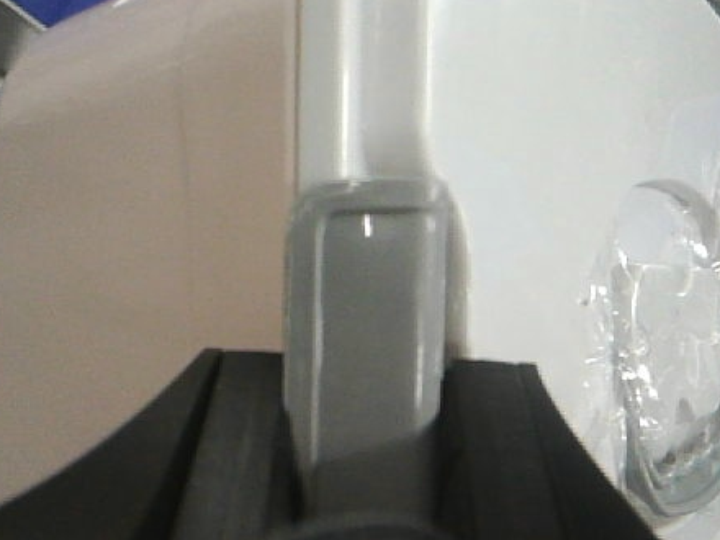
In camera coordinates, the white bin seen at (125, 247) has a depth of 16.9 centimeters.
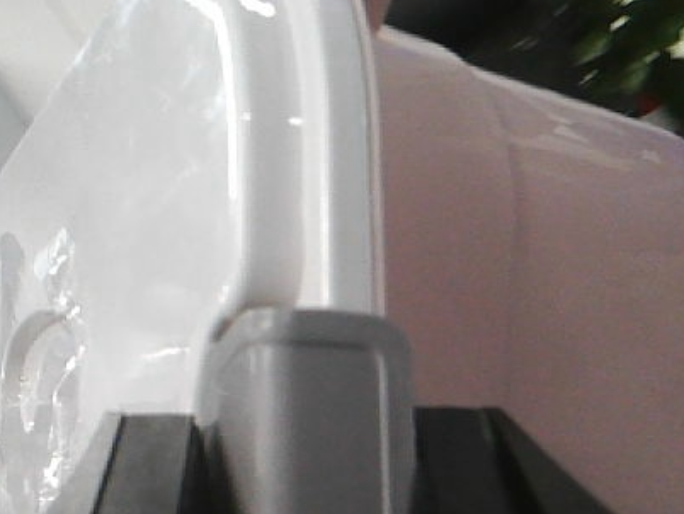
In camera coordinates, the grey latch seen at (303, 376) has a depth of 9.7 centimeters.
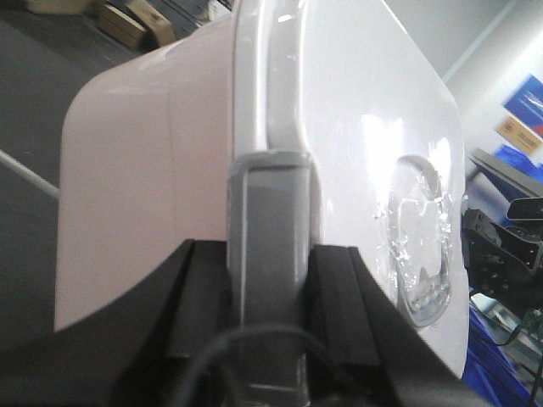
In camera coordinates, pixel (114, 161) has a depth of 18.6 centimeters.
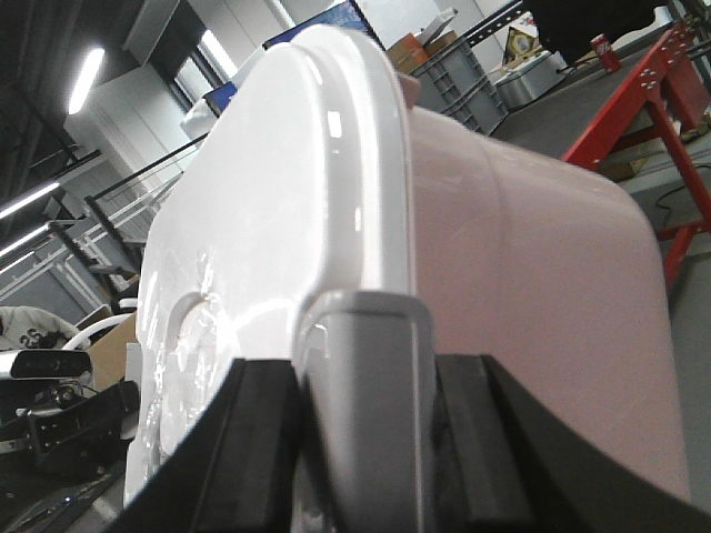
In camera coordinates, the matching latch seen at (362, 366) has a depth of 9.5 centimeters.
